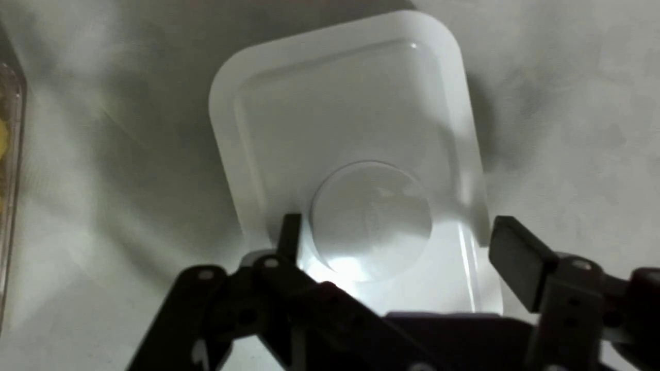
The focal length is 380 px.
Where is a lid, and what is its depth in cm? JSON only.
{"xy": [342, 121], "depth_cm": 15.4}
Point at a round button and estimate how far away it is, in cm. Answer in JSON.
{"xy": [372, 224], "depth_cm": 16.2}
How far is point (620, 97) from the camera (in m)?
0.20
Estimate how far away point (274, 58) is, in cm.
14.3
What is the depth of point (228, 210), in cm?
18.5
